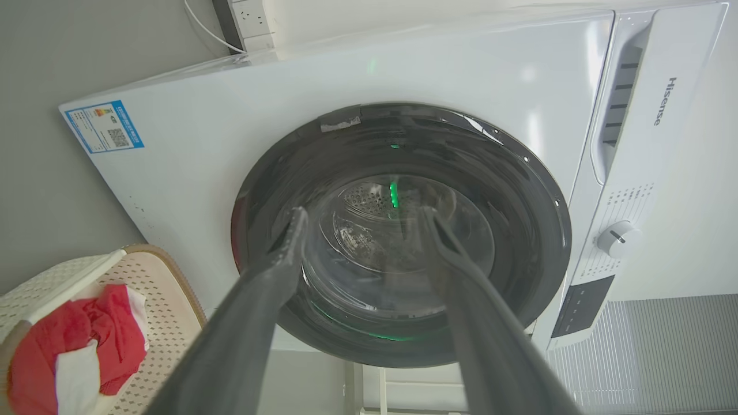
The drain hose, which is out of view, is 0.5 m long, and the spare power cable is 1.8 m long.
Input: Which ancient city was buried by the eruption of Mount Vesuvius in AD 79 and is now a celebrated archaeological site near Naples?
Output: Pompeii
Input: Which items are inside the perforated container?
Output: Red and white cloth items
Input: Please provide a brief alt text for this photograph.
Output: A gripper is positioned in front of a front-loading household appliance, with a container of fabric nearby.
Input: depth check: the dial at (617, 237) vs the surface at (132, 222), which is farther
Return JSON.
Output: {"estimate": "surface at (132, 222)"}
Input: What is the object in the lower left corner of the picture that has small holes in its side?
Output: A laundry basket
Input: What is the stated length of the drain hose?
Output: 0.5 m
